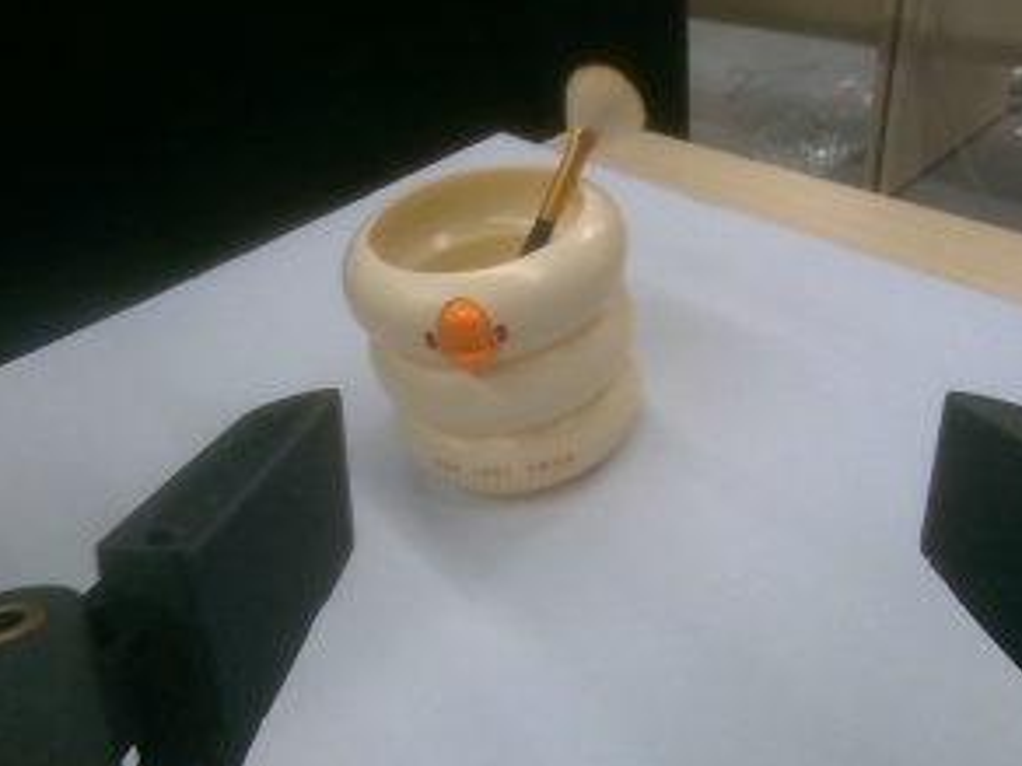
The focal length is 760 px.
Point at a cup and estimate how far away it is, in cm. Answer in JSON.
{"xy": [498, 327], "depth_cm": 24.0}
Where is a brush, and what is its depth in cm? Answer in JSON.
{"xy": [607, 106], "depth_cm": 27.6}
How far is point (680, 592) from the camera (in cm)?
25.6
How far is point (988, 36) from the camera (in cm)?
137.7
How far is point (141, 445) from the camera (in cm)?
35.4
